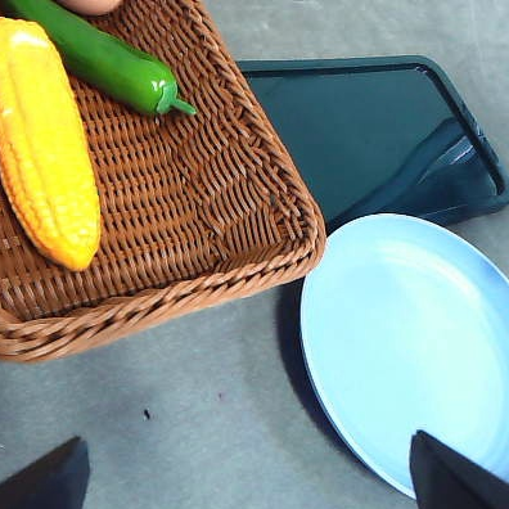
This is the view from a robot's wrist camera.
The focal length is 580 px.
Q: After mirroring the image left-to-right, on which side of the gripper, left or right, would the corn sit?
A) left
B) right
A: B
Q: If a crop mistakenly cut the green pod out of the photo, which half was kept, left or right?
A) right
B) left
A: A
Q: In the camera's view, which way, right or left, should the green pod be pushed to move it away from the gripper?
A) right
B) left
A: B
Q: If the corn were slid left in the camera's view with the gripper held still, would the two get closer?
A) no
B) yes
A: A
